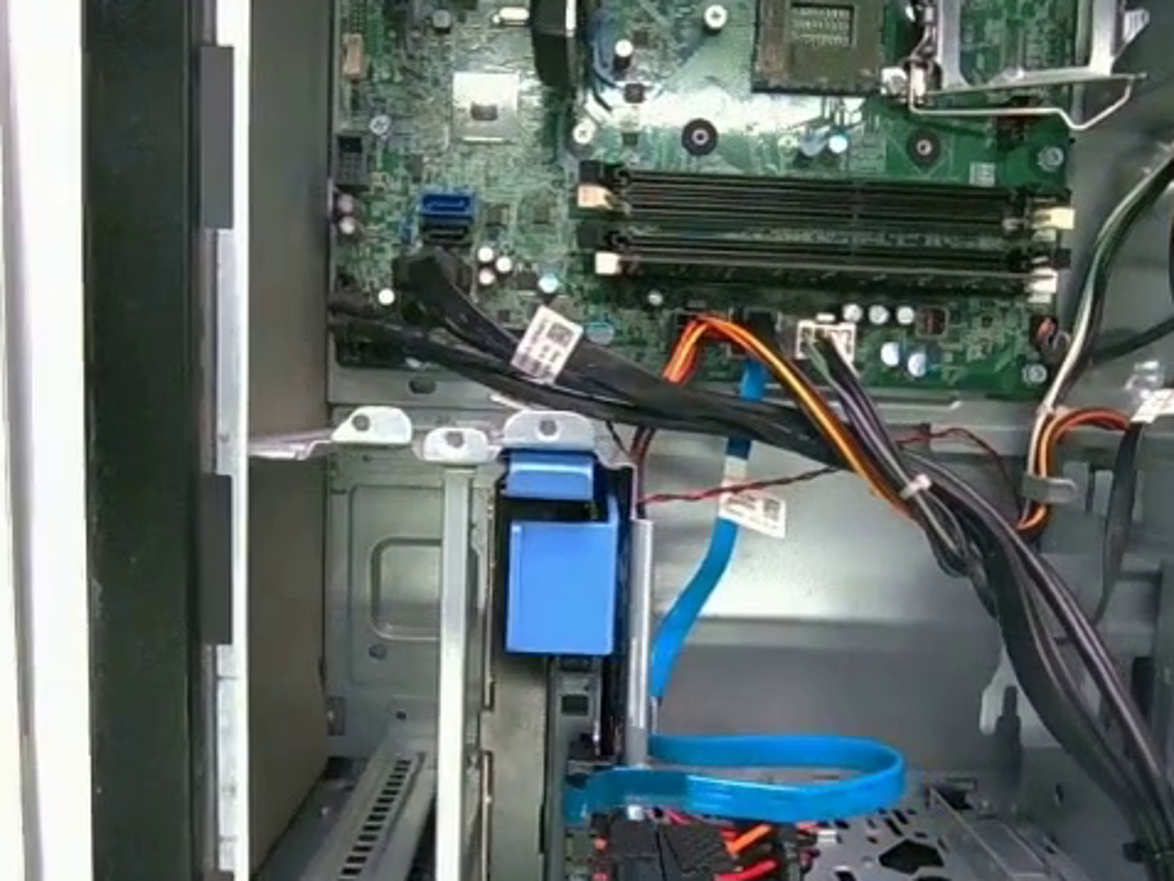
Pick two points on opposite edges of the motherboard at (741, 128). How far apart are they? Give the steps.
Physical size ~ 24.6 cm
Edges: (336, 108), (1068, 145)
Size in the image = sqrt((1068 - 336)**2 + (145 - 108)**2) = 733 px
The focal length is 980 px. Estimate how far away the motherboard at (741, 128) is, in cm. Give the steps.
Distance = focal length * physical size / size in the image = 980 * 24.6 / 733 = 32.9 cm
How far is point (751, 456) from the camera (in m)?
0.298
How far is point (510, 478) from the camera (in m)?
0.188
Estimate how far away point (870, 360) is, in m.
0.331
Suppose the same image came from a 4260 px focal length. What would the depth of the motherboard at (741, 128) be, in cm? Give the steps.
Distance = focal length * physical size / size in the image = 4260 * 24.6 / 733 = 143.0 cm
